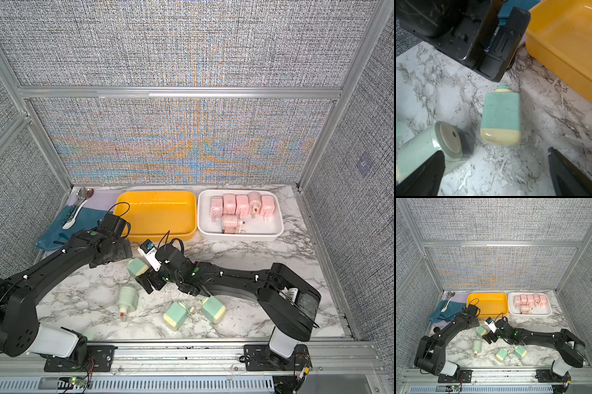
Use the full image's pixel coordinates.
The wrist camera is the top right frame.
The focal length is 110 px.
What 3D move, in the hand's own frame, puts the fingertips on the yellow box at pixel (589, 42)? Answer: 9.0 inches to the right, 2.9 inches up and 9.2 inches forward.
